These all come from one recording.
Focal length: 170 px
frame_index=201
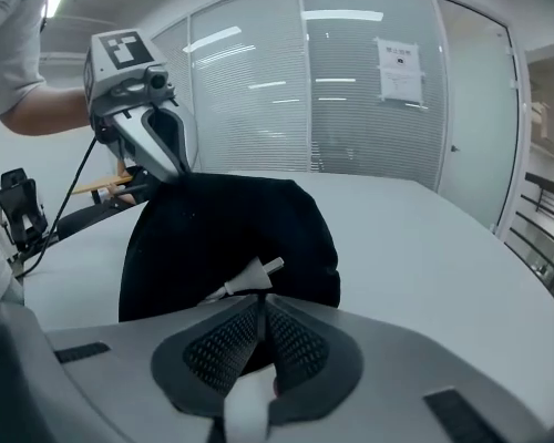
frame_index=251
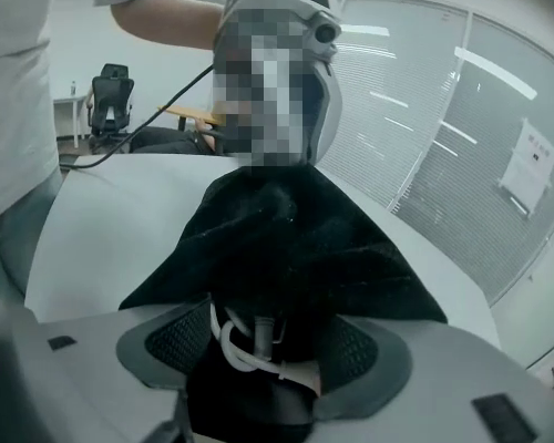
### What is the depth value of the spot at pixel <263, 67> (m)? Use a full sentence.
The spot at pixel <263, 67> has a depth from the camera of 0.084 m.

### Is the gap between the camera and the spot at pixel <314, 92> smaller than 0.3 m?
Yes.

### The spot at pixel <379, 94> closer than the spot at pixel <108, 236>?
No.

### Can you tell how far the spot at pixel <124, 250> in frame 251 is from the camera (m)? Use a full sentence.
The depth at the spot at pixel <124, 250> in frame 251 is 0.139 m.

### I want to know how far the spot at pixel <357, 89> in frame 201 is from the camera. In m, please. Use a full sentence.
The distance between the lens and the spot at pixel <357, 89> in frame 201 is 0.880 m.

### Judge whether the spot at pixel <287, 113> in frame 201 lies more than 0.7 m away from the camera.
Yes.

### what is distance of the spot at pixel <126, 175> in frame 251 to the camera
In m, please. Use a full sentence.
The depth of the spot at pixel <126, 175> in frame 251 is 0.230 m.

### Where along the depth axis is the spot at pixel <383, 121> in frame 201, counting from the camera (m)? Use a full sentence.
The spot at pixel <383, 121> in frame 201 is at a depth of 0.924 m.

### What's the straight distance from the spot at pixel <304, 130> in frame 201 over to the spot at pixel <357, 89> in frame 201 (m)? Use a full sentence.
The Euclidean distance from the spot at pixel <304, 130> in frame 201 to the spot at pixel <357, 89> in frame 201 measures 0.459 m.

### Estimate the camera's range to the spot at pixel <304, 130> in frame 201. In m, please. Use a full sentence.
The camera sees the spot at pixel <304, 130> in frame 201 at a depth of 1.095 m.

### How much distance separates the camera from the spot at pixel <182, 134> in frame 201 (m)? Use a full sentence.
Along the camera's viewing axis, the spot at pixel <182, 134> in frame 201 is 0.156 m out.

